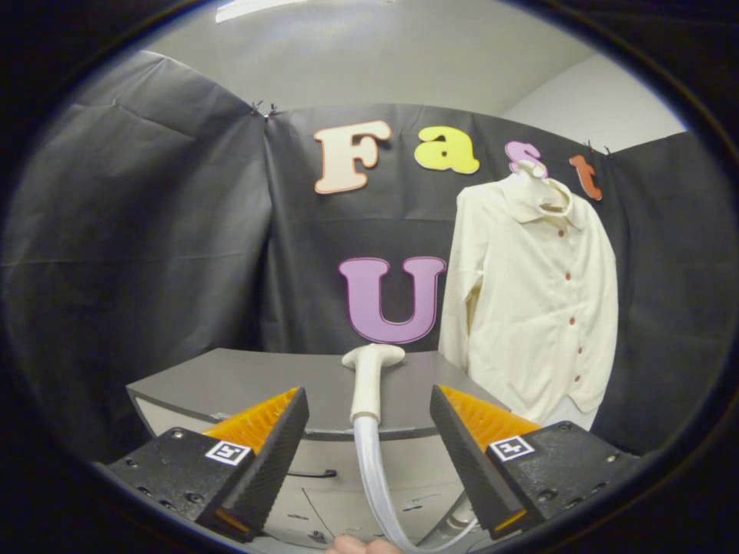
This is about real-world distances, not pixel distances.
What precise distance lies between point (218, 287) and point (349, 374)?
0.412m

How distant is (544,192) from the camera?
43.0 cm

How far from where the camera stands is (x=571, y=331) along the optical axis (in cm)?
36.5

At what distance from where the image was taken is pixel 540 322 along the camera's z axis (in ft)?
1.197

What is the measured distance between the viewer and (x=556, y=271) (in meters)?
0.386

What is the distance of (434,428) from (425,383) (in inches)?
4.83

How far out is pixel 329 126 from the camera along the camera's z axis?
0.770m

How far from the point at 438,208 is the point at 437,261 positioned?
197 millimetres

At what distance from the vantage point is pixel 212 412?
0.721 ft

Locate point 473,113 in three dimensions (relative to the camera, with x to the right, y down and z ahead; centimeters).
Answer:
(44.5, -82.5, 80.1)

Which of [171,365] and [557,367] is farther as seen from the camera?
[171,365]

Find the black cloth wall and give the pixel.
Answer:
[130,231]

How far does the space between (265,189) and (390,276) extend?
19.81 inches

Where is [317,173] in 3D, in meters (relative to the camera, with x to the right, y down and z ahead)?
(-0.170, -0.390, 0.751)

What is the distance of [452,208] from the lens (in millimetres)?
748

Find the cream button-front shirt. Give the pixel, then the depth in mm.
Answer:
(538, 292), 376 mm

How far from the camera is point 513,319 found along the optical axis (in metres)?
0.366

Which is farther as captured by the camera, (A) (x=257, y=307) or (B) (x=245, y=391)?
(A) (x=257, y=307)

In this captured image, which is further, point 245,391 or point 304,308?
point 304,308
